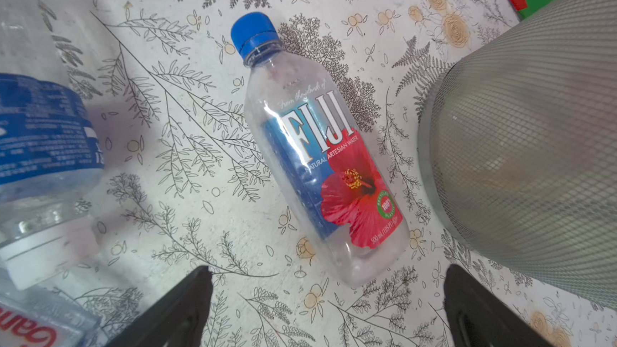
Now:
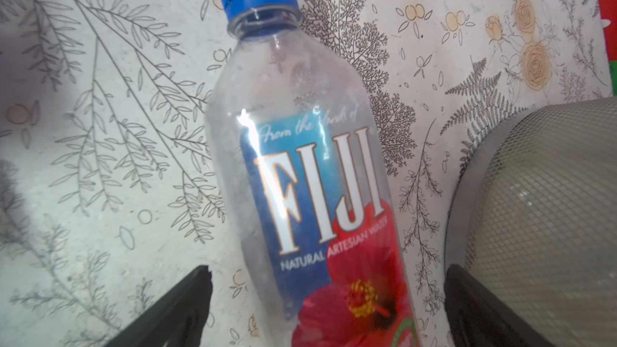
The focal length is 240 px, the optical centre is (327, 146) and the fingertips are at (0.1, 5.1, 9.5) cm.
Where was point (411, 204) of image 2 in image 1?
[387, 149]
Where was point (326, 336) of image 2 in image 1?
[338, 202]
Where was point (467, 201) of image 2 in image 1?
[425, 137]
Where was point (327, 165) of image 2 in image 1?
[316, 113]
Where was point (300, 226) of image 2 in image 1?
[309, 145]
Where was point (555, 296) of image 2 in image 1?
[484, 168]
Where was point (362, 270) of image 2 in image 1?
[349, 164]
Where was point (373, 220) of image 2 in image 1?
[348, 137]
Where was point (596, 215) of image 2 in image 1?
[497, 111]
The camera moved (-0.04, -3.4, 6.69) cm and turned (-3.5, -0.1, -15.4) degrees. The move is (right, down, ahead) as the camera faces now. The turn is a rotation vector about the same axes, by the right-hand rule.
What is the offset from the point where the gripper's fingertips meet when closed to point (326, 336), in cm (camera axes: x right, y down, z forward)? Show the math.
In image 1: (338, 202)
Lens distortion: small
With the camera's turn undone = (338, 202) rotated by (3.5, 0.1, 15.4) degrees = (325, 188)
Parallax in y = 188 - 336 = -148 px
Pixels from centre = 188 - 146 = 42 px
Depth = (focal length * move down - pixels from centre * move ahead) / parallax = (240 * (-3.4) - 42 * 6.69) / (-148) = (-816 - 280.98) / (-148) = -1096.98 / (-148) = 7.4 cm
Right of the camera: about 0.0 cm
Down from the camera: about 5.5 cm
From the fingertips = (right, down, depth) - fingertips = (0.0, 5.5, 7.4) - (0.1, 5.1, 9.5) = (-0.1, 0.4, -2.1) cm
Between the fingers? yes
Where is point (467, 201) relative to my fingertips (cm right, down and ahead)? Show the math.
In image 1: (425, 137)
Lens distortion: small, but non-square pixels can throw off triangulation
Depth by eye: about 17.2 cm
Right of the camera: about 10.0 cm
Down from the camera: about 3.7 cm
From the fingertips = (right, down, depth) - fingertips = (10.0, 3.7, 17.2) - (0.1, 5.1, 9.5) = (9.9, -1.4, 7.7) cm
Between the fingers? no
